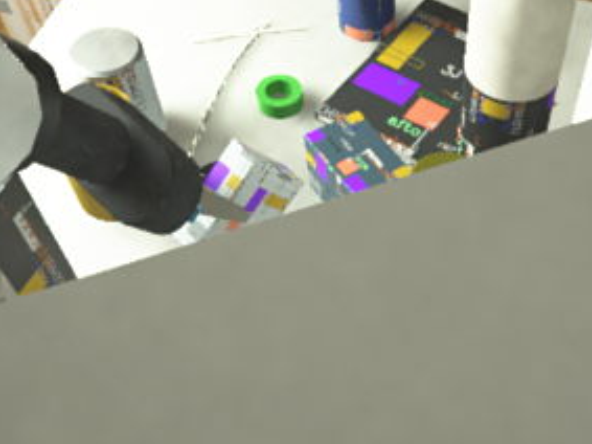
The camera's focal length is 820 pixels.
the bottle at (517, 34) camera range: 26.5 inches.
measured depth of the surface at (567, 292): 10.6 inches.
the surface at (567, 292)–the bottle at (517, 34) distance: 17.8 inches.
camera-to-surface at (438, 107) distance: 36.7 inches.
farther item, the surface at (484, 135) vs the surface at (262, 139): The surface at (262, 139).
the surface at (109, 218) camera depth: 34.6 inches.
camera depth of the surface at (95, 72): 33.8 inches.
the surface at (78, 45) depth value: 34.8 inches.
